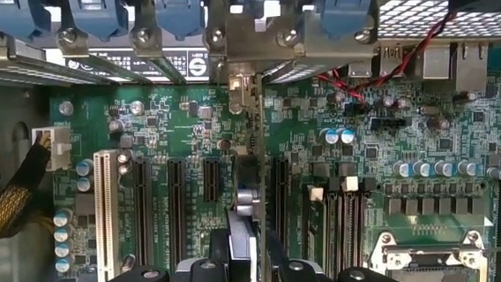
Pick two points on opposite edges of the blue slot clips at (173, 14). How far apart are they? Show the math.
True size ≈ 1.2 cm
Endpoints: (155, 14), (203, 14)
Apparent size = 203 - 155 = 48 px
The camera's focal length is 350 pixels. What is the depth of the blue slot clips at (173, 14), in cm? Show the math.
Distance from the camera = focal length × true size / apparent size = 350 × 1.2 / 48 = 8.8 cm
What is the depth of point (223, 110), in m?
0.207
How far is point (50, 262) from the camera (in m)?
0.211
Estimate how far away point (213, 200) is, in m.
0.206
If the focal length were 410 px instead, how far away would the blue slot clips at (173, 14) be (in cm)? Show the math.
Distance from the camera = focal length × true size / apparent size = 410 × 1.2 / 48 = 10.2 cm
